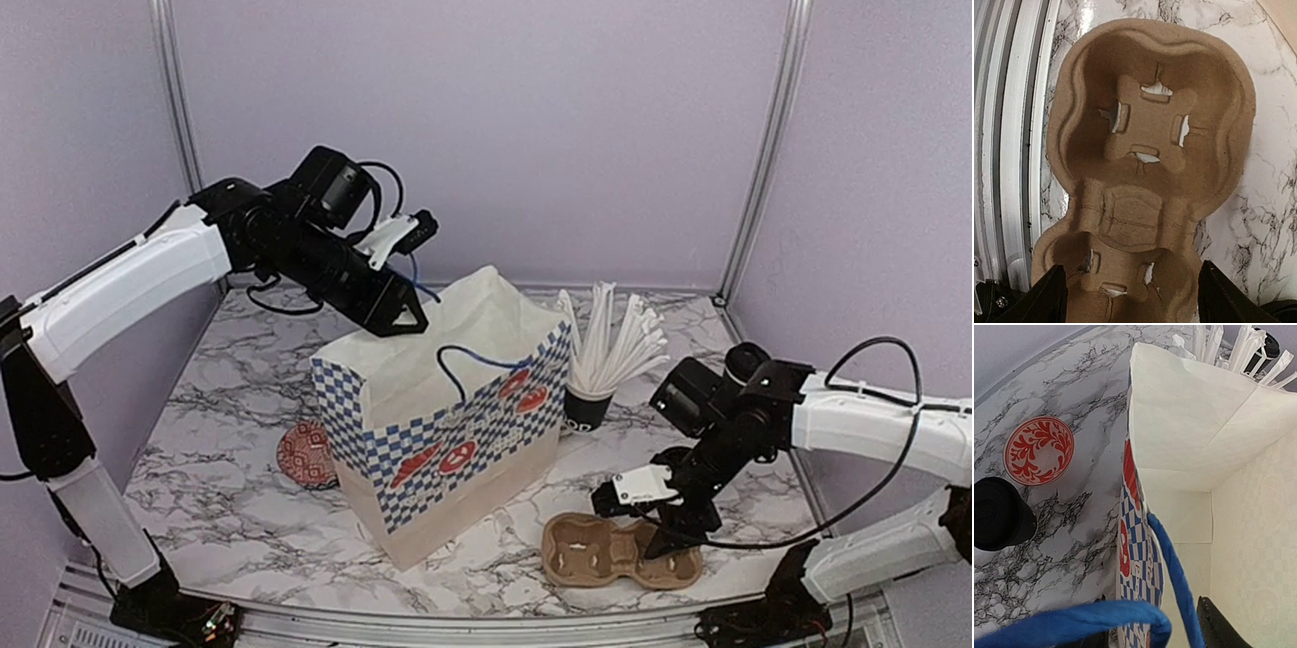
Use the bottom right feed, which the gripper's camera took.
For the surface at x=1234, y=410 versus the red patterned coaster near x=1039, y=450, closer to the camera is the surface at x=1234, y=410.
For the surface at x=1088, y=384 versus the surface at x=1235, y=369, closer to the camera is the surface at x=1235, y=369.
For the surface at x=1220, y=387 versus the surface at x=1158, y=445, closer to the camera is the surface at x=1220, y=387.
For the surface at x=1238, y=449 versus the surface at x=1234, y=507, closer to the camera is the surface at x=1238, y=449.
